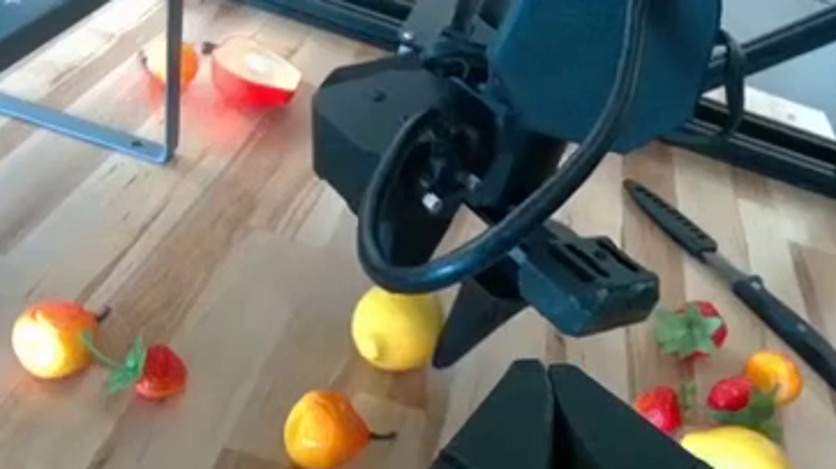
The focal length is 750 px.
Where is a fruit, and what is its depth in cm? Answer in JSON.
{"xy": [49, 329], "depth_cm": 30.0}
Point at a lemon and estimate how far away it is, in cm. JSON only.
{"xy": [393, 319], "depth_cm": 35.2}
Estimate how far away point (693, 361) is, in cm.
43.4
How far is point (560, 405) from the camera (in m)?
0.090
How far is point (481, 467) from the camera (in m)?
0.072
